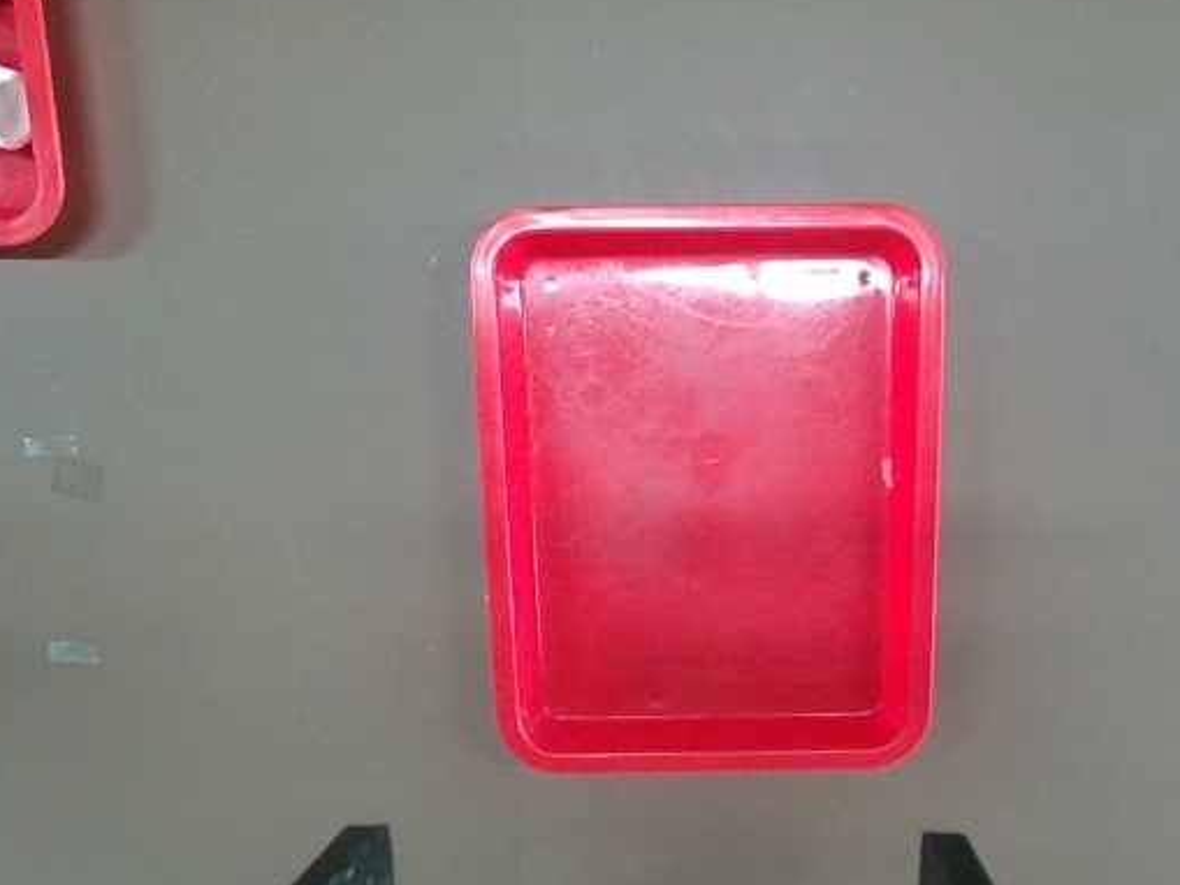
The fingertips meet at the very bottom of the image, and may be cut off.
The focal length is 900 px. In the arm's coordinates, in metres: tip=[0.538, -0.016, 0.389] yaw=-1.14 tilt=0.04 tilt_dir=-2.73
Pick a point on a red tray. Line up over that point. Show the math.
Red tray: pixel (705, 487)
Spot straight below the gripper: (701, 524)
Offset right in the picture ≈ 0.004 m
Offset up in the picture ≈ 0.022 m
Picture right, in the arm's axes = (cos(yaw), sin(yaw)) = (cos(-1.14), sin(-1.14)) = (0.418, -0.909)
Picture up, in the arm's axes = (-sin(yaw), cos(yaw)) = (0.909, 0.418)
Move = offset right * picture right + offset up * picture up = 0.004 * (0.418, -0.909) + 0.022 * (0.909, 0.418) = (0.022, 0.006) m
Target = tip + move = (0.538, -0.016) + (0.022, 0.006) = (0.560, -0.010) m
Length of the move = sqrt(0.022^2 + 0.006^2) = 0.023 m
Lined up to begin with (within 0.02 m)? 0.023 >= 0.02, so no
